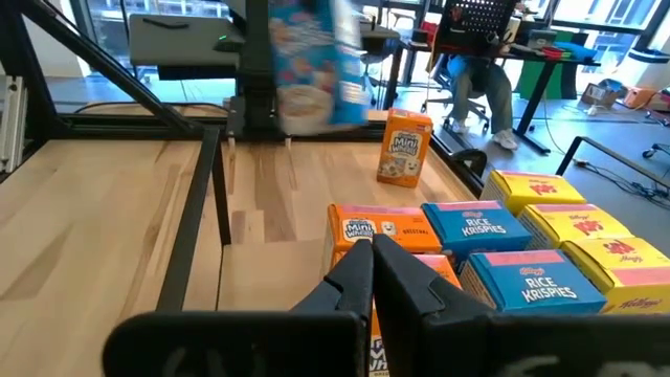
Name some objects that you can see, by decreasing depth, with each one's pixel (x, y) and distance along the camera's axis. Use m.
1. cardboard box: [637, 97]; 4.272 m
2. cardboard box: [596, 94]; 4.207 m
3. black office chair: [440, 73]; 3.485 m
4. yellow cereal box: [406, 138]; 0.552 m
5. blue cereal box: [316, 44]; 0.316 m
6. yellow cereal box: [516, 190]; 0.292 m
7. cardboard box: [550, 225]; 0.254 m
8. cardboard box: [462, 228]; 0.239 m
9. cardboard box: [409, 227]; 0.234 m
10. yellow cereal box: [633, 276]; 0.216 m
11. blue cereal box: [537, 282]; 0.204 m

